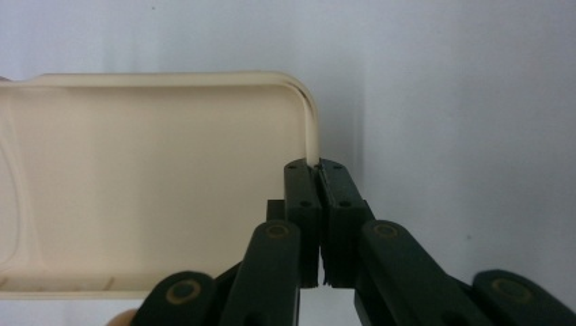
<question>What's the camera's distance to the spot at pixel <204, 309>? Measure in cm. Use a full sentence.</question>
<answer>The distance between the lens and the spot at pixel <204, 309> is 5.0 cm.</answer>
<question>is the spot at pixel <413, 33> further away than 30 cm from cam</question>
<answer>no</answer>
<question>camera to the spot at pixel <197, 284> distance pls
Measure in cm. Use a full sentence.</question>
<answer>The depth of the spot at pixel <197, 284> is 5.6 cm.</answer>
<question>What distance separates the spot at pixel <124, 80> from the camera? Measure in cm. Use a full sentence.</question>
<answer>In camera coordinates, the spot at pixel <124, 80> has a depth of 11.3 cm.</answer>
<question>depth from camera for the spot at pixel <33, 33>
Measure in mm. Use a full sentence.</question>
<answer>The spot at pixel <33, 33> is at a depth of 198 mm.</answer>
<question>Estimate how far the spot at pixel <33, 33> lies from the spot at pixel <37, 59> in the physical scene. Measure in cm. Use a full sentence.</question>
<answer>A straight line from the spot at pixel <37, 59> to the spot at pixel <33, 33> would be 1.7 cm long.</answer>
